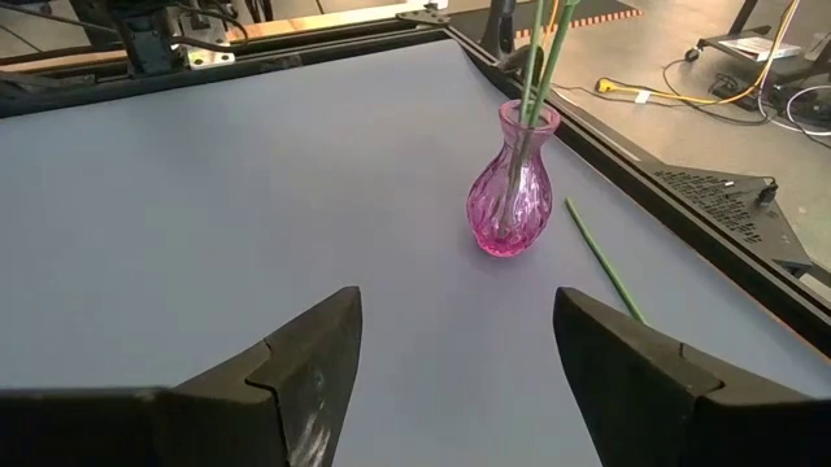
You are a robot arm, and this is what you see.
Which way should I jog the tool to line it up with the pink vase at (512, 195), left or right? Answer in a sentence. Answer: That's right.
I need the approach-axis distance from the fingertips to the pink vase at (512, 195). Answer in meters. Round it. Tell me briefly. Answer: About 0.18 m along the axis.
